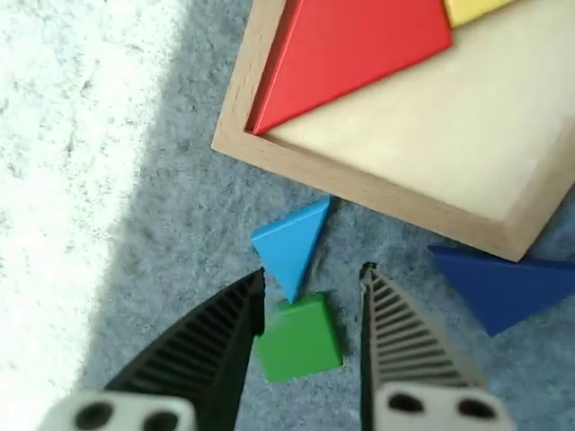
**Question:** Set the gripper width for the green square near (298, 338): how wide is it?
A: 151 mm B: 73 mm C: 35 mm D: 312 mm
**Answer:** C: 35 mm

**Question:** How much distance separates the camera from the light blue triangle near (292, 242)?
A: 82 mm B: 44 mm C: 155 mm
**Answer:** C: 155 mm

